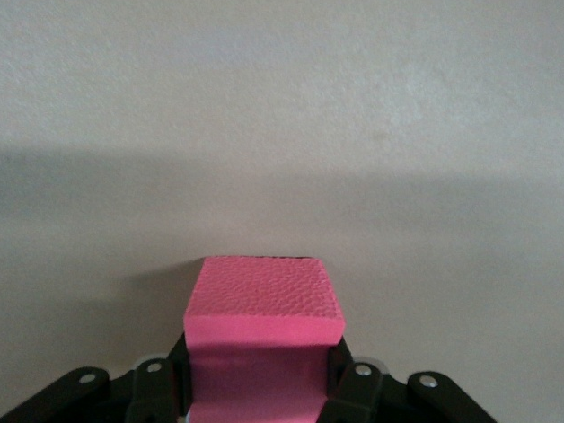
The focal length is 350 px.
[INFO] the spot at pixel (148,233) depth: 17.0 centimeters
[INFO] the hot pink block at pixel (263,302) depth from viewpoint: 13.3 centimeters
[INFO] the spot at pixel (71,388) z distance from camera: 10.1 centimeters
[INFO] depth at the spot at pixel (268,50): 16.1 centimeters
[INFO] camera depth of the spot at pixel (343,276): 19.0 centimeters
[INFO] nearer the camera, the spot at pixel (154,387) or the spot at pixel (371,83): The spot at pixel (154,387)
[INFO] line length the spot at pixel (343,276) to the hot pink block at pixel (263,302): 7.0 centimeters
